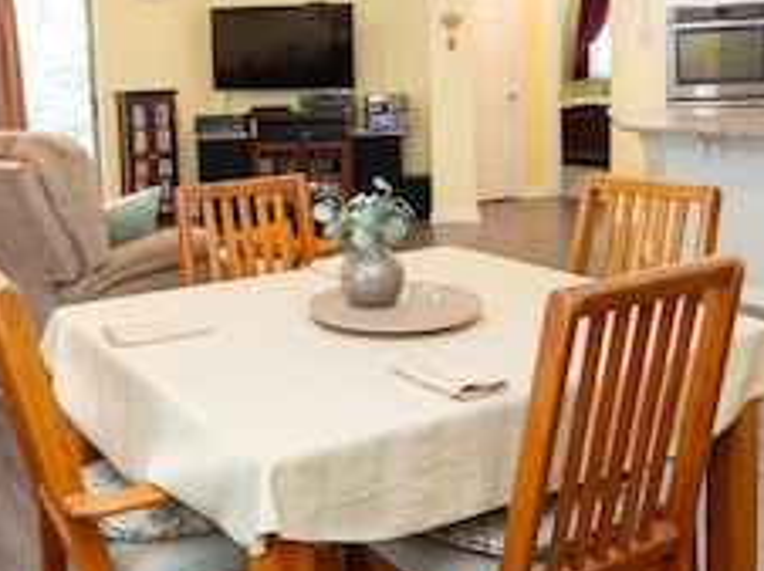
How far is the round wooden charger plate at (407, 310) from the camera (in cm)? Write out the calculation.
Edges: (309, 308), (482, 308)
Physical size ≈ 36.9 cm
Apparent size = 482 − 309 = 173 px
Focal length ≈ 950 px
Depth = focal length × physical size ÷ apparent size = 950 × 36.9 ÷ 173 = 202.6 cm
